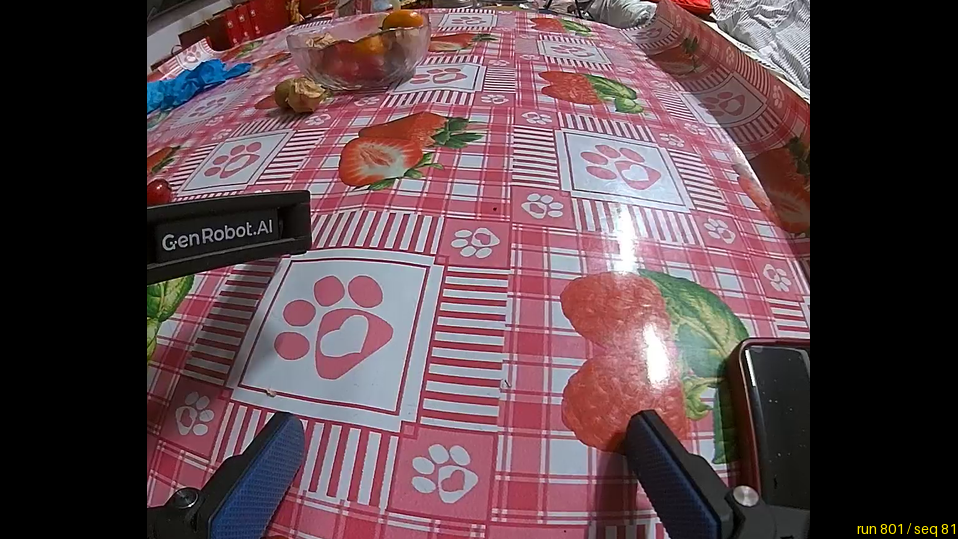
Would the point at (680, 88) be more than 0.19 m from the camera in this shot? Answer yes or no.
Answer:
Yes.
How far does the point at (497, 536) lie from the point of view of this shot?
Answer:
Depth: 0.09 m.
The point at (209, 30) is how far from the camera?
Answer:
Close to 1.30 m.
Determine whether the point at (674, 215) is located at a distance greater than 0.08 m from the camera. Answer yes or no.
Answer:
Yes.
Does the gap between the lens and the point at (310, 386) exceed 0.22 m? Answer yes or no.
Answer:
No.
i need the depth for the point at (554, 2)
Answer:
1.88 m.
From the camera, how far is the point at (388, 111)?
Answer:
Maybe 0.25 m.
